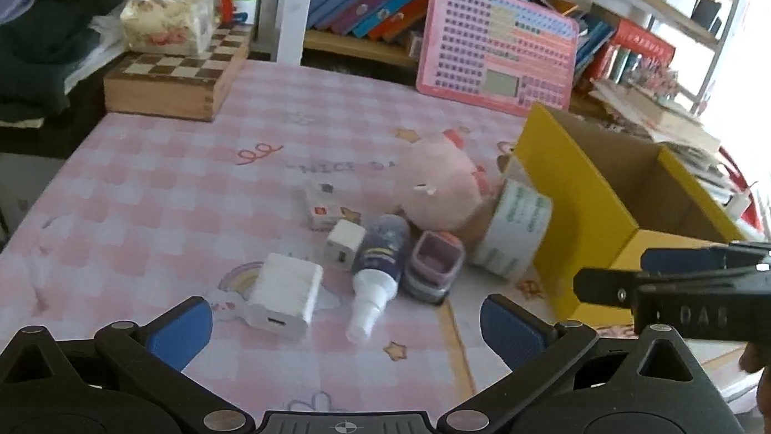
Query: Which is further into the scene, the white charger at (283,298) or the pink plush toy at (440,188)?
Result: The pink plush toy.
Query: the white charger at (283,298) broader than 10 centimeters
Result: No.
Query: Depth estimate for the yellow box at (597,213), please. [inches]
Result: 11.9 inches.
